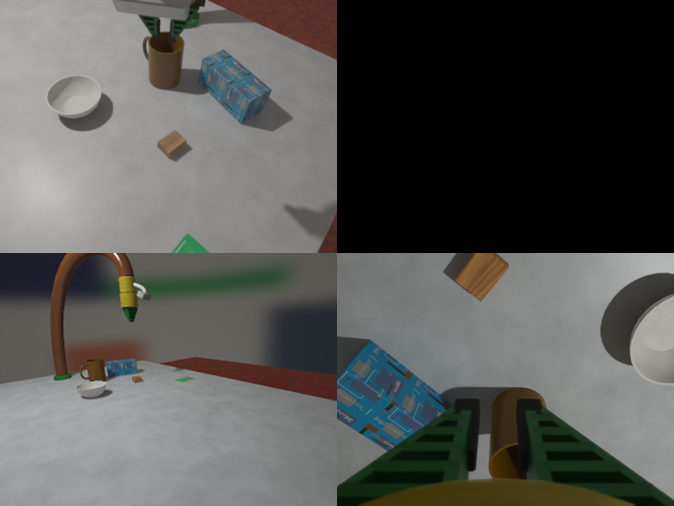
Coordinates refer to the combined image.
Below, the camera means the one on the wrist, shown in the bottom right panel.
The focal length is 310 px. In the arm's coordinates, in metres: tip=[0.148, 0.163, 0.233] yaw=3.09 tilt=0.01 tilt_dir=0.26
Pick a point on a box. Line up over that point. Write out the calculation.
Box: pixel (385, 398)
Where the gripper would land: (502, 255)
Gap right in the image ≈ -0.132 m
Gap up in the image ≈ -0.142 m
Image right, in the arm's axes = (cos(yaw), sin(yaw)) = (cos(3.09), sin(3.09)) = (-0.999, 0.052)
Image up, in the arm's axes = (-sin(yaw), cos(yaw)) = (-0.052, -0.999)
Move = gap right * image right + gap up * image up = -0.132 * (-0.999, 0.052) + (-0.142) * (-0.052, -0.999) = (0.139, 0.135) m
New position = tip + move = (0.148, 0.163) + (0.139, 0.135) = (0.287, 0.298) m
Distance to move = sqrt(0.139^2 + 0.135^2) = 0.194 m
Already lined up (within 0.02 m)? 0.194 >= 0.02, so no
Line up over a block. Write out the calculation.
Block: pixel (482, 273)
Where the gripper would land: (502, 255)
Gap right in the image ≈ -0.022 m
Gap up in the image ≈ -0.015 m
Image right, in the arm's axes = (cos(yaw), sin(yaw)) = (cos(3.09), sin(3.09)) = (-0.999, 0.052)
Image up, in the arm's axes = (-sin(yaw), cos(yaw)) = (-0.052, -0.999)
Move = gap right * image right + gap up * image up = -0.022 * (-0.999, 0.052) + (-0.015) * (-0.052, -0.999) = (0.023, 0.014) m
New position = tip + move = (0.148, 0.163) + (0.023, 0.014) = (0.171, 0.177) m
Distance to move = sqrt(0.023^2 + 0.014^2) = 0.027 m
Already lined up (within 0.02 m)? 0.027 >= 0.02, so no
